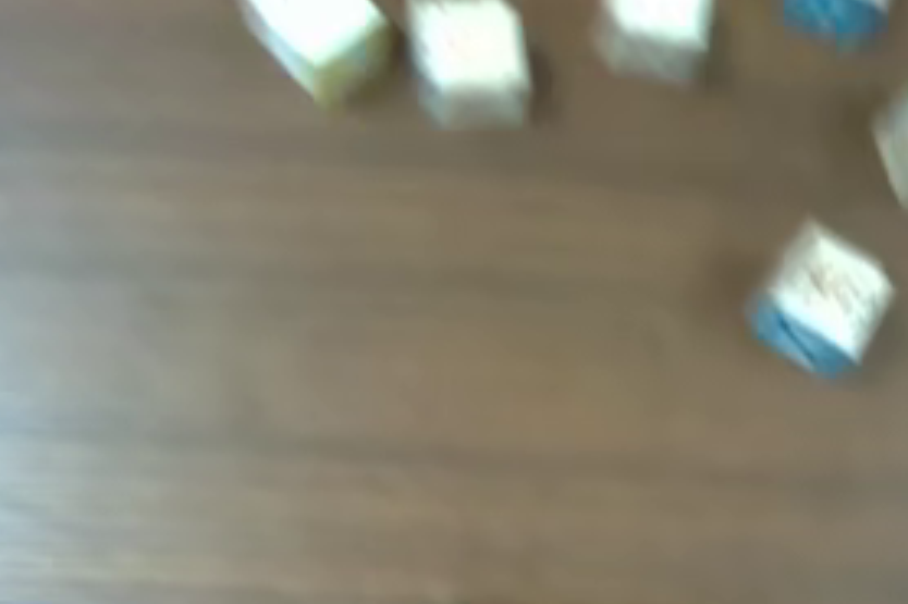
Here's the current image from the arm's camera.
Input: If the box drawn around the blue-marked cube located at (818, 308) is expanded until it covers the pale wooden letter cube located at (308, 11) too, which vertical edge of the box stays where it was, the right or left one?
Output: right
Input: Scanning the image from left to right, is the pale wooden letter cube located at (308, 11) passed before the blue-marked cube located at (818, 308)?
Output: yes
